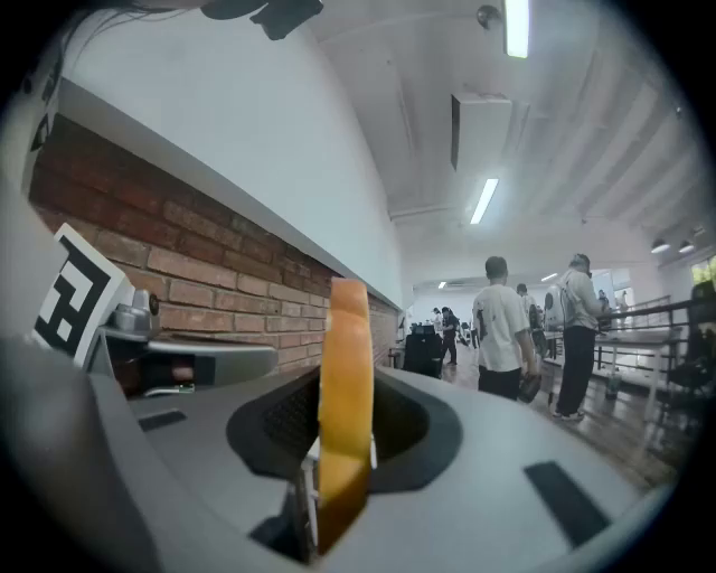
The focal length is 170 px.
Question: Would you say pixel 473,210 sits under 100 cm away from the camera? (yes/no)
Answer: no

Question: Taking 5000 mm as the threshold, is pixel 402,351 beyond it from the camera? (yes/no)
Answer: no

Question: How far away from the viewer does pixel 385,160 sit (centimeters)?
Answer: The range from the camera to pixel 385,160 is 184.7 cm.

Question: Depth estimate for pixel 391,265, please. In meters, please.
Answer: The range from the camera to pixel 391,265 is 2.142 m.

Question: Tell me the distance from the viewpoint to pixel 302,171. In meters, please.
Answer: Pixel 302,171 appears at a camera distance of 0.508 m.

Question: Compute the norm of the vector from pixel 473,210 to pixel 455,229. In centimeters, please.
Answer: The 3D distance between pixel 473,210 and pixel 455,229 comes to 84.9 cm.

